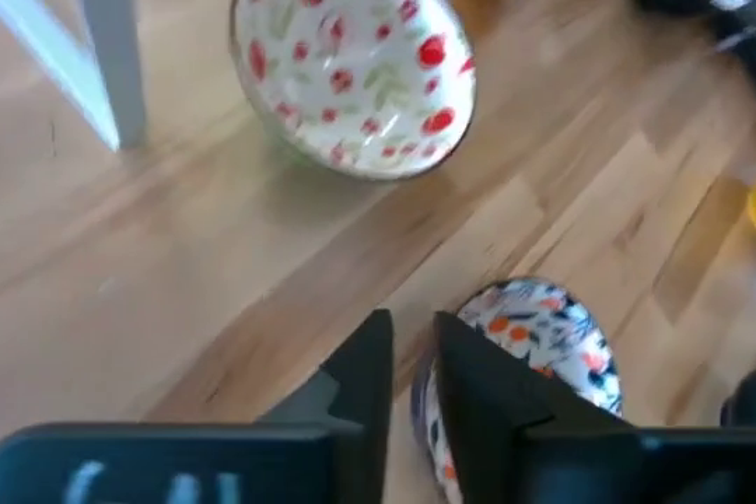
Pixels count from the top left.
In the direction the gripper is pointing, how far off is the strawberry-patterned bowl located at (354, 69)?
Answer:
17.8 centimetres
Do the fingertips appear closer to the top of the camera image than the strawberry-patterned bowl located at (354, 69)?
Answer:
no
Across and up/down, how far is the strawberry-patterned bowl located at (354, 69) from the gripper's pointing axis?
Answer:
2.4 centimetres to the left and 6.7 centimetres up
